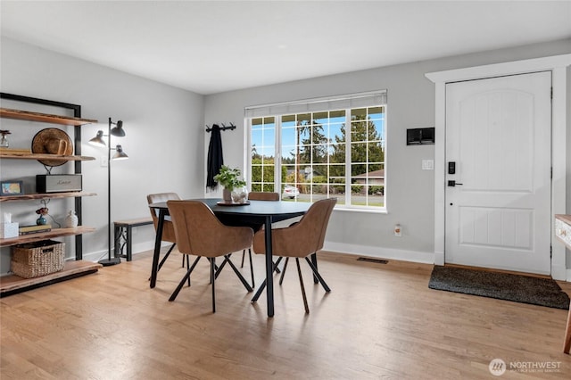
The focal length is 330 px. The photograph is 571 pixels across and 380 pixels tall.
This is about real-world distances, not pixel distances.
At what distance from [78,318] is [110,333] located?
406 millimetres

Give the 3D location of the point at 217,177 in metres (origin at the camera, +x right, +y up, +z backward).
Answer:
(-0.63, 0.11, -3.04)

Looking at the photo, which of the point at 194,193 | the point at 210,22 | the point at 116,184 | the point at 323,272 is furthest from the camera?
the point at 194,193

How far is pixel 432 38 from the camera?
326cm

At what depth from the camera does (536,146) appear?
11.2 ft

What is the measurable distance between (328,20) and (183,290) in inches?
107

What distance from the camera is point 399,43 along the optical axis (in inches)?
133

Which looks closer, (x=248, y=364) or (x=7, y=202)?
(x=248, y=364)

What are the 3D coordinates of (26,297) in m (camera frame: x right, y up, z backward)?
(-2.21, -0.92, -2.82)

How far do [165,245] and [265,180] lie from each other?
1764 mm

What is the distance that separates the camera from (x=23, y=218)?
133 inches

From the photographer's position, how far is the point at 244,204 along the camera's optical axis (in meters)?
3.07

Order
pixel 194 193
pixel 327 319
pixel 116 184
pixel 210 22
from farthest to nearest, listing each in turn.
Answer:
pixel 194 193, pixel 116 184, pixel 210 22, pixel 327 319

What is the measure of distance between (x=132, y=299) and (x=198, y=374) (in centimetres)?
135

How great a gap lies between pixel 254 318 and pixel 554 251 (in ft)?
10.2

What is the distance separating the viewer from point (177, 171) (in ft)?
16.9

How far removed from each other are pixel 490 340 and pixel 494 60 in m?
2.94

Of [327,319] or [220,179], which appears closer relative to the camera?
[327,319]

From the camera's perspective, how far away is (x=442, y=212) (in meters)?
3.83

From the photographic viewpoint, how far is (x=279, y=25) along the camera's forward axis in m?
2.97

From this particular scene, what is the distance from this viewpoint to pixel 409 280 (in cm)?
327

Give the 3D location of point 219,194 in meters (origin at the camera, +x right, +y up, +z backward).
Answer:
(-1.09, -0.07, -5.50)

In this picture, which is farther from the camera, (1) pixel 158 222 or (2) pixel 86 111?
(2) pixel 86 111
